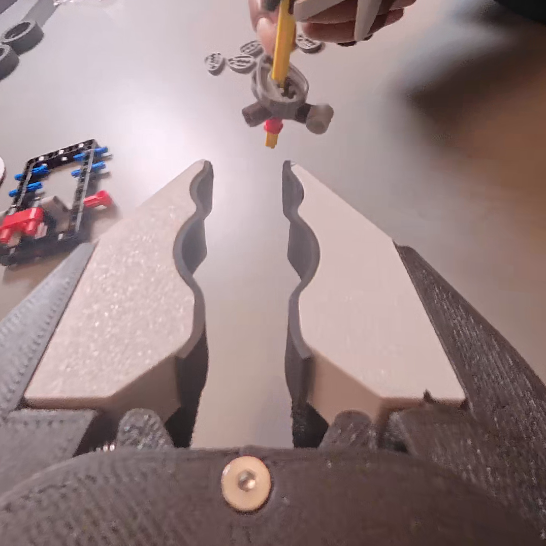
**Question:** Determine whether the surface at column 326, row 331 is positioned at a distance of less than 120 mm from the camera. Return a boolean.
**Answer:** True

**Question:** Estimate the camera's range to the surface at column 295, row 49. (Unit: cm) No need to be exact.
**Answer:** 28 cm.

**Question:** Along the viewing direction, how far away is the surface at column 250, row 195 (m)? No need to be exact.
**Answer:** 0.22 m.

